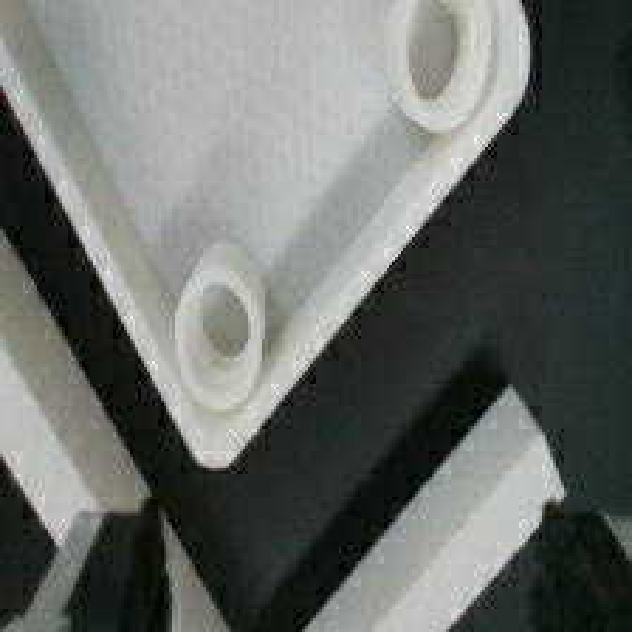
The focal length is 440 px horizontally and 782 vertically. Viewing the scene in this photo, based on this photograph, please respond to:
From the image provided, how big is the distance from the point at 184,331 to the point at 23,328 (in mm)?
62

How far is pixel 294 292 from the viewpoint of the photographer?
19.8cm

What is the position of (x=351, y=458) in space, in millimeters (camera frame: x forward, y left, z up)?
(212, -15, -40)

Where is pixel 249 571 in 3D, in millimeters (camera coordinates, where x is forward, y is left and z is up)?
(220, 35, -72)

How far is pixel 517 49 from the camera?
0.491 ft

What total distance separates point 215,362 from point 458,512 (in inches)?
4.37

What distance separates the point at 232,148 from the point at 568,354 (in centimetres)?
16.2

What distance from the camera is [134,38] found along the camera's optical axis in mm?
177

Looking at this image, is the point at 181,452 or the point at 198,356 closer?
the point at 198,356

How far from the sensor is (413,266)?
0.198 meters

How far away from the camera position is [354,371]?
0.204 m

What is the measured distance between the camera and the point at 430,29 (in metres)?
0.180

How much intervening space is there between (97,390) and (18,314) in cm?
3.7

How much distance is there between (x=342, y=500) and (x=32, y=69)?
0.535 feet

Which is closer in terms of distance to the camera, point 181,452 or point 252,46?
point 252,46

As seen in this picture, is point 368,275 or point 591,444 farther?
point 591,444

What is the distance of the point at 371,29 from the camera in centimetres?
18.0

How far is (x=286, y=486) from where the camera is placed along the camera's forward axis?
21.3cm

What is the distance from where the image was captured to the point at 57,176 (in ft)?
0.527

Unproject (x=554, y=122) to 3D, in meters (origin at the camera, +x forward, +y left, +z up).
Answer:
(0.192, -0.100, 0.045)

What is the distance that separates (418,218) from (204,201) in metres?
0.089
